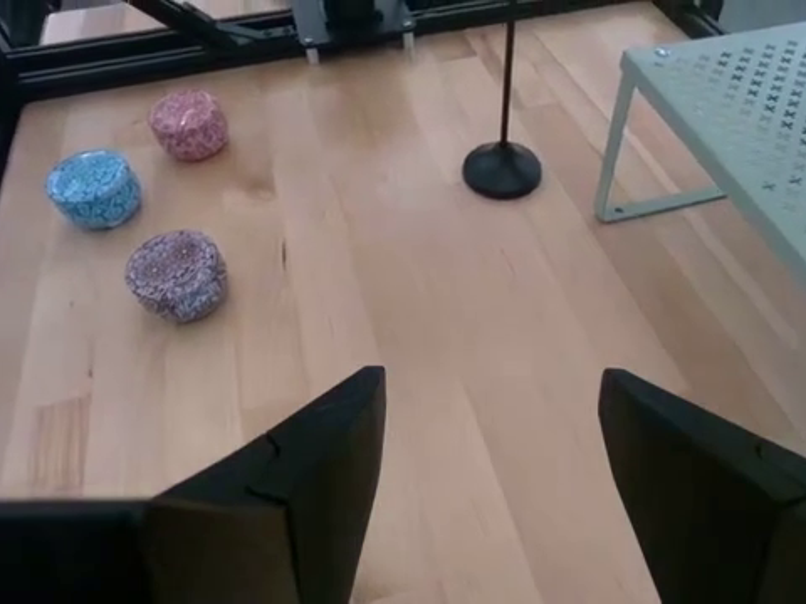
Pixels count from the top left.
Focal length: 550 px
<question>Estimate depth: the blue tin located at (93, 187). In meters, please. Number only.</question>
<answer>0.419</answer>
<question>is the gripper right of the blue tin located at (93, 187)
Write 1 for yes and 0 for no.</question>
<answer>1</answer>
